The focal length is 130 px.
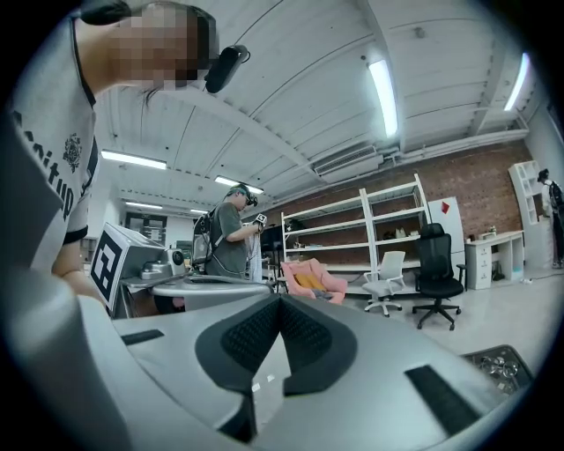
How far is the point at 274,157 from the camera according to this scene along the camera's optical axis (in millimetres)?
2221

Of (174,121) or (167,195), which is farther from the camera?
(167,195)

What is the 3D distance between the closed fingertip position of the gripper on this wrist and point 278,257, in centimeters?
334.0

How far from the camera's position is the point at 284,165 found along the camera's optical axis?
2.481 m

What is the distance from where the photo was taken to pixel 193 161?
6.644 feet

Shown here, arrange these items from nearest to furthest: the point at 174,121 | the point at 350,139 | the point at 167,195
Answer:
the point at 174,121, the point at 350,139, the point at 167,195

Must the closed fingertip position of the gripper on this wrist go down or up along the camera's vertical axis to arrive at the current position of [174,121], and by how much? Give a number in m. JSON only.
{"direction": "up", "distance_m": 1.372}

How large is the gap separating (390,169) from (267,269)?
3871mm

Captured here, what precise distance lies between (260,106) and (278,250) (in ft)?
9.680

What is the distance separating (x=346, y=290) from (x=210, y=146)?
3.241 m

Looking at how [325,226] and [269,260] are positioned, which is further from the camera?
[269,260]

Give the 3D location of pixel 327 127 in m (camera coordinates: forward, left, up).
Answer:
(1.594, -0.652, 1.391)

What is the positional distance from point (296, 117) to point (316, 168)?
41.99 inches

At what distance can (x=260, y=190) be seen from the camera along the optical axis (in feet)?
9.121

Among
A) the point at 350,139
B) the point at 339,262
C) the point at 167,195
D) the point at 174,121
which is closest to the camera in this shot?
the point at 174,121

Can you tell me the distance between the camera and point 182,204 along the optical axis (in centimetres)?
357.5

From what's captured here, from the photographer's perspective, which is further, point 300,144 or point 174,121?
point 300,144

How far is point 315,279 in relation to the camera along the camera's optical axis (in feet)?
4.994

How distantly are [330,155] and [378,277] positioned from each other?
7.139ft

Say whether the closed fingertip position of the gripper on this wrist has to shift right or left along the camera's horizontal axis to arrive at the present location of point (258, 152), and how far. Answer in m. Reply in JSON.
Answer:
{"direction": "left", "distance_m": 0.382}

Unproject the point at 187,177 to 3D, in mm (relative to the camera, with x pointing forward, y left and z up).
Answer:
(2435, 2038, 1020)

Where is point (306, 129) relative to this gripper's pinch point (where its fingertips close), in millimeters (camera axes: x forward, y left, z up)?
(1525, -355, 1409)

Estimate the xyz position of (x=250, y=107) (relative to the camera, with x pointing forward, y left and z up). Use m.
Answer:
(1.251, 0.365, 1.380)

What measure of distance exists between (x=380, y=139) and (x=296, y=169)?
157.6 cm

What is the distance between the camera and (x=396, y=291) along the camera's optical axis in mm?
1193

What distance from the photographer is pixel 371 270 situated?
5.632ft

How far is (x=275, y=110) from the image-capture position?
4.339 feet
